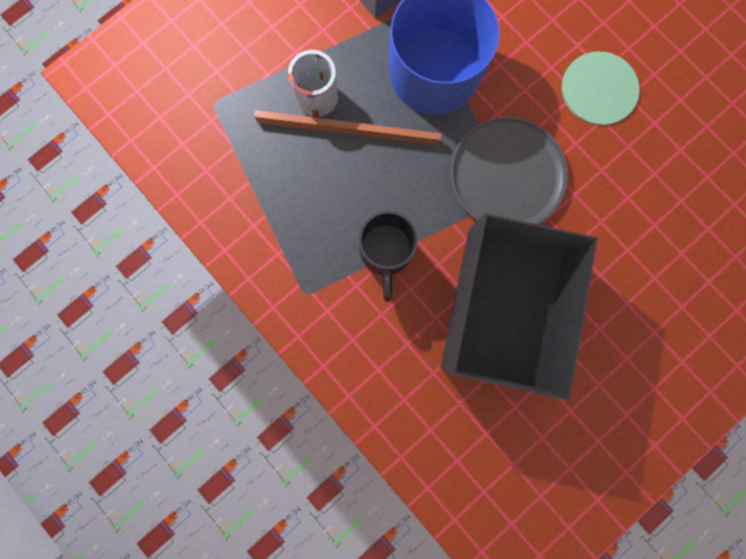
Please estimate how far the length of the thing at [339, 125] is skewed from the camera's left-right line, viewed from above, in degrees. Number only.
7
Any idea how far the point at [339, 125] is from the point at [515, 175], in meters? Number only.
0.24
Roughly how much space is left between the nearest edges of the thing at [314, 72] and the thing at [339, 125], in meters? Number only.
0.01
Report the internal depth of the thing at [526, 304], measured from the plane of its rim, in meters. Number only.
0.09
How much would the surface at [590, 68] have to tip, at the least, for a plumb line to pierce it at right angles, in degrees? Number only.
0
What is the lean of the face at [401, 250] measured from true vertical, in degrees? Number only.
90
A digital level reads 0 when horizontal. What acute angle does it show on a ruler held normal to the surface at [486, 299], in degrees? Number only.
90
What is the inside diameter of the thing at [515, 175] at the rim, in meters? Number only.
0.15
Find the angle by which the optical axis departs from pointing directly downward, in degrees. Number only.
6
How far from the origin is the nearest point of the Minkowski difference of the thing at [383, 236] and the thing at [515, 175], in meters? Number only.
0.08
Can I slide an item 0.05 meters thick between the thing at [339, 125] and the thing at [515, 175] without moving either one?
no
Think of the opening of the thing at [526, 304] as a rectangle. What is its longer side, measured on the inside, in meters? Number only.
0.18
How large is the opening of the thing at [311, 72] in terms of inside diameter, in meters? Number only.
0.05
